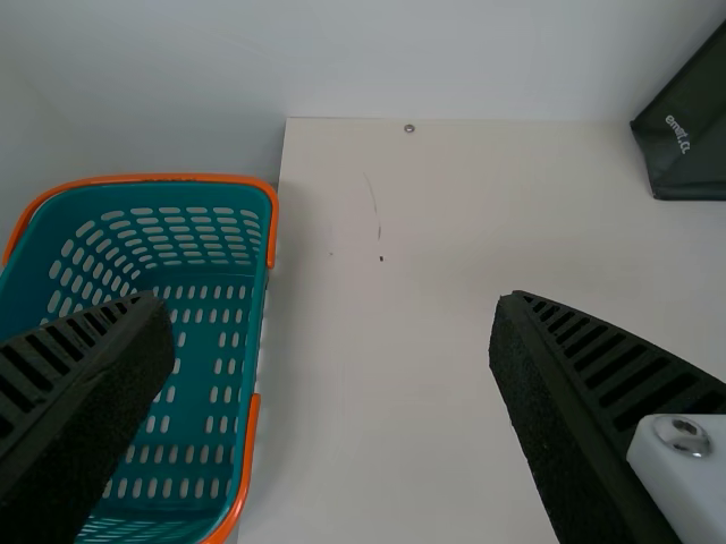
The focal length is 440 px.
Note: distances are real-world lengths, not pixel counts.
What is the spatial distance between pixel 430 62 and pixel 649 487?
0.559 meters

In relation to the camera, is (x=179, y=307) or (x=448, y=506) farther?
(x=179, y=307)

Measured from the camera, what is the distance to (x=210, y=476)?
20.94 inches

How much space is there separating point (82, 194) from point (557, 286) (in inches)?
21.90

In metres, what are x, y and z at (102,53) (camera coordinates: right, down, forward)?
(-0.317, -0.257, 0.532)

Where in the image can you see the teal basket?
(170, 179)

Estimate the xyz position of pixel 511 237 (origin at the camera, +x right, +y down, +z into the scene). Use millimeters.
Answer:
(178, -33, 531)

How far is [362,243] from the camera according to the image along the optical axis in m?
0.526

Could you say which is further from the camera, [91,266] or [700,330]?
[91,266]

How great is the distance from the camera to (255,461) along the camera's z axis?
0.411m

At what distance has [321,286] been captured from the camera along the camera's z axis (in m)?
0.500

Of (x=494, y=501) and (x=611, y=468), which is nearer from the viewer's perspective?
(x=611, y=468)

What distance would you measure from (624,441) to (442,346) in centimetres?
40.5

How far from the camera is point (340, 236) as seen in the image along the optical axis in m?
0.531

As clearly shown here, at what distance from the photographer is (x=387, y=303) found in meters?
0.490

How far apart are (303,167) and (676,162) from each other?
1.495 ft

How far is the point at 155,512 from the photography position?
0.509 m

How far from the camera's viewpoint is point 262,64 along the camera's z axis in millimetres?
545
